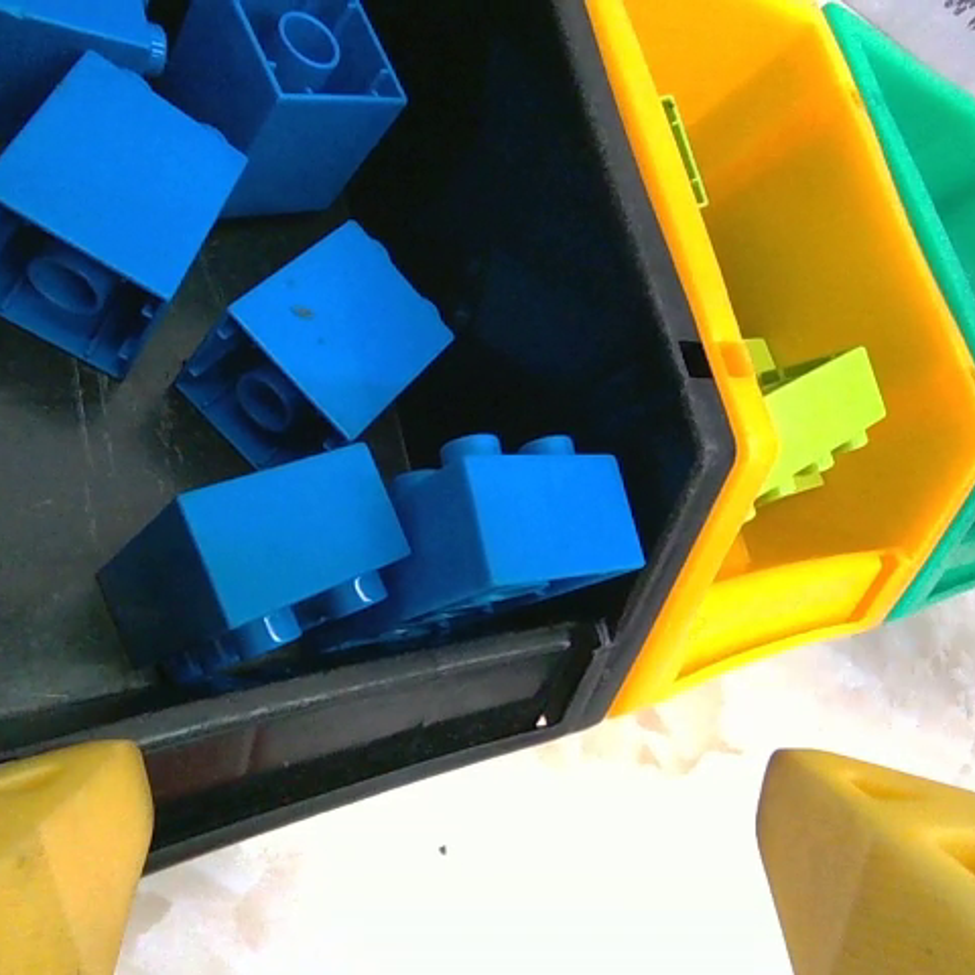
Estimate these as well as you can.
<question>Distance from camera: which is greater, the blue brick seen at <98, 208> or the lime green lego seen at <823, 401>?</question>
<answer>The lime green lego is farther.</answer>
<question>Estimate the distance that separates the blue brick seen at <98, 208> and the orange-yellow bin seen at <801, 238>. I need it in m.</question>
<answer>Estimated: 0.194 m.</answer>
<question>I'd like the real length of the blue brick seen at <98, 208>, please. I need it in m.</question>
<answer>Around 0.047 m long.</answer>
